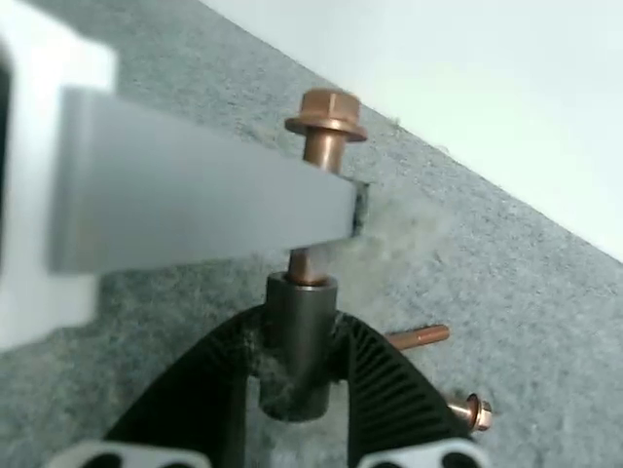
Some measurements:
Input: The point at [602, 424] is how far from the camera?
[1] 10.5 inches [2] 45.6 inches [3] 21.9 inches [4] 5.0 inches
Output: 1
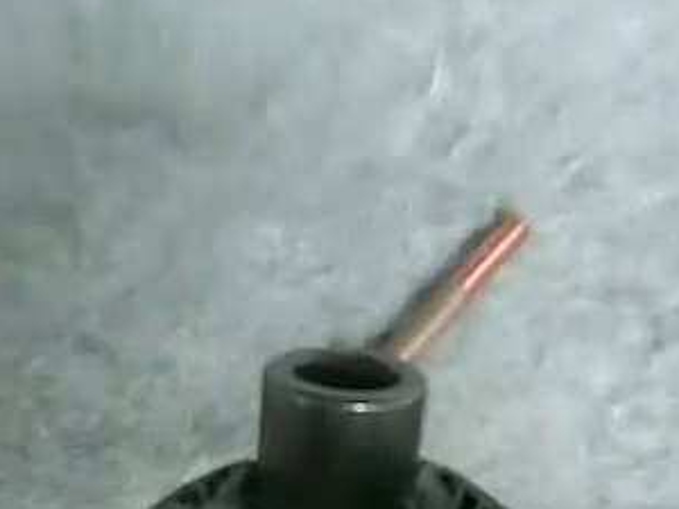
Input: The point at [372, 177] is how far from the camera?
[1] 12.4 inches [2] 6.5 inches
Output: 1
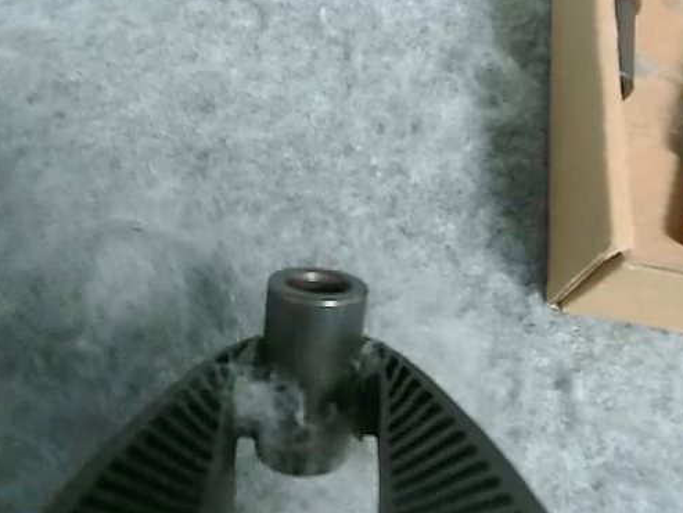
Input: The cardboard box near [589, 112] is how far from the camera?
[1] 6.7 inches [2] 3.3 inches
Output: 1
